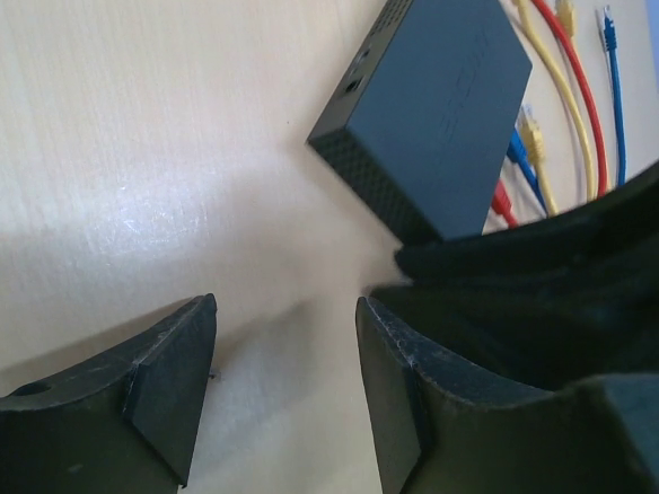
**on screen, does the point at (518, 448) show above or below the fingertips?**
The point at (518, 448) appears below the fingertips in the picture.

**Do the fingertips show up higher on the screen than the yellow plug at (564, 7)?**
No.

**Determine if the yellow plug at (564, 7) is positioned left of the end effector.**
no

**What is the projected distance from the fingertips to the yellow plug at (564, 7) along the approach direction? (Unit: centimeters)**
Around 32.4 cm forward.

